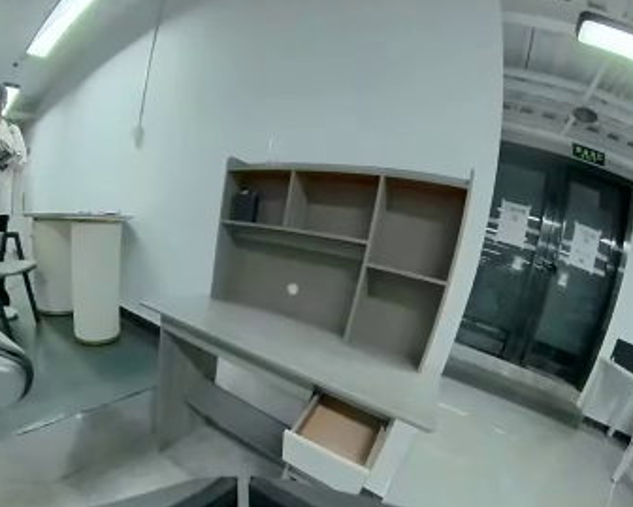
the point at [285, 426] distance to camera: 96 centimeters
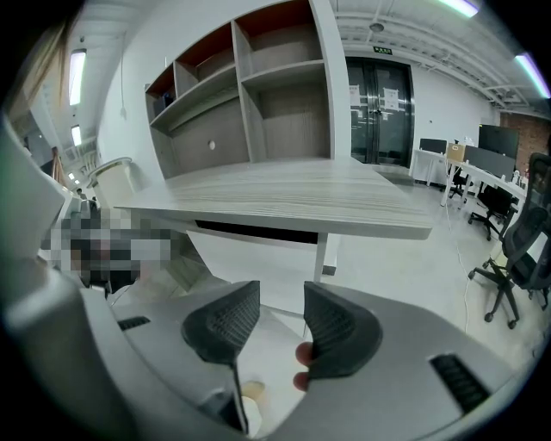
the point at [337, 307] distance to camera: 7 centimeters
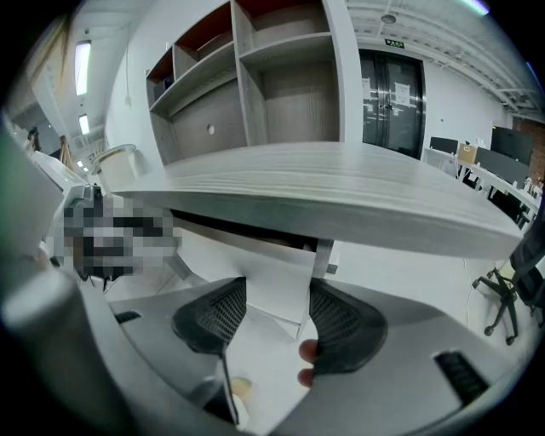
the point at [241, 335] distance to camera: 48 centimeters
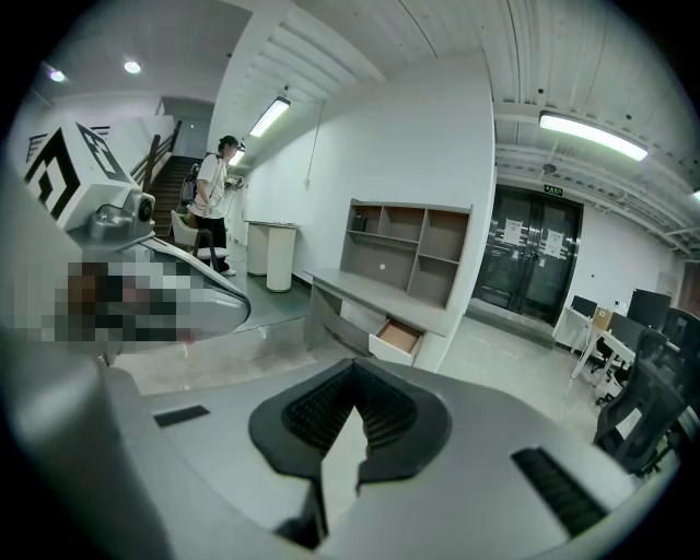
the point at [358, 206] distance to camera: 122 centimeters
